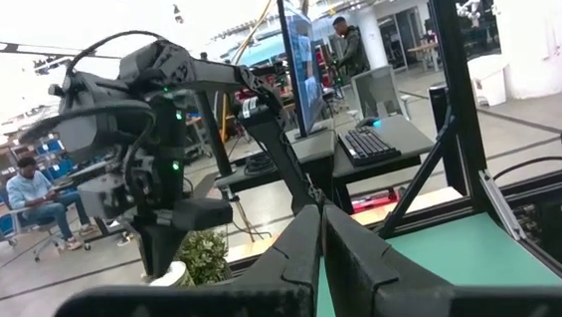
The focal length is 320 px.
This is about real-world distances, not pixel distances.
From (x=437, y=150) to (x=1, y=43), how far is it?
4068mm

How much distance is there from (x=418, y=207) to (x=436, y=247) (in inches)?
6.51

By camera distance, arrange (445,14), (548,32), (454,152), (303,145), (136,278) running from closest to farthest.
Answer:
(445,14) → (454,152) → (303,145) → (136,278) → (548,32)

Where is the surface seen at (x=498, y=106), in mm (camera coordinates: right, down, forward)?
(2887, -692, 4152)

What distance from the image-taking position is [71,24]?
12.149 ft

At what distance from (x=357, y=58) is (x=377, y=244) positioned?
4.961 meters

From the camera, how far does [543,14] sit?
3482 millimetres

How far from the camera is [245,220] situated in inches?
58.26

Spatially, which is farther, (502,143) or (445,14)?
(502,143)

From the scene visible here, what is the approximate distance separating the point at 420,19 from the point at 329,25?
1.426 meters

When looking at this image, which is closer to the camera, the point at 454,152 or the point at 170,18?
the point at 454,152

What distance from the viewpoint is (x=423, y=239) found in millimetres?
689

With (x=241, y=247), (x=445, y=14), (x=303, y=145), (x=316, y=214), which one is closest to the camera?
(x=316, y=214)

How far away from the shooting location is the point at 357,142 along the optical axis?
1267 millimetres

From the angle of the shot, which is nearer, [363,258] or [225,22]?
[363,258]

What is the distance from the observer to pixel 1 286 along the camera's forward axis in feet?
12.580

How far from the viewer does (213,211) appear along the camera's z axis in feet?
1.165

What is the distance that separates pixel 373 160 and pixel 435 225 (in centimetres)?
39.0

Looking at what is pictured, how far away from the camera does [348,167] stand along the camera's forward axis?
3.713 ft

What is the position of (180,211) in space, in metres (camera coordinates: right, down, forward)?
(-0.110, 0.058, 0.356)

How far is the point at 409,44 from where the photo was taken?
480.6 cm

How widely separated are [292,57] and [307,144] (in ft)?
1.263

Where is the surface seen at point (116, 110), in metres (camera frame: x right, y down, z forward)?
(-0.161, -0.047, 0.321)
